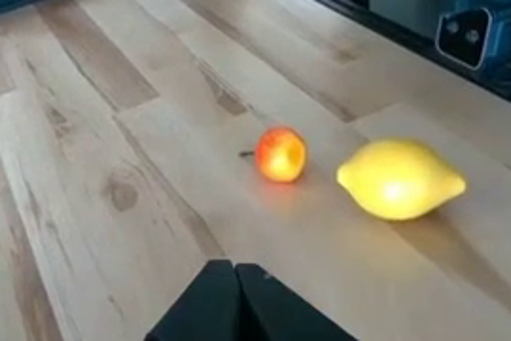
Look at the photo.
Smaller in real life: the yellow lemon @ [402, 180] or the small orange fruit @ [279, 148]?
small orange fruit
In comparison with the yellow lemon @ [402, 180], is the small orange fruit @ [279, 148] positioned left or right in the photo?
left
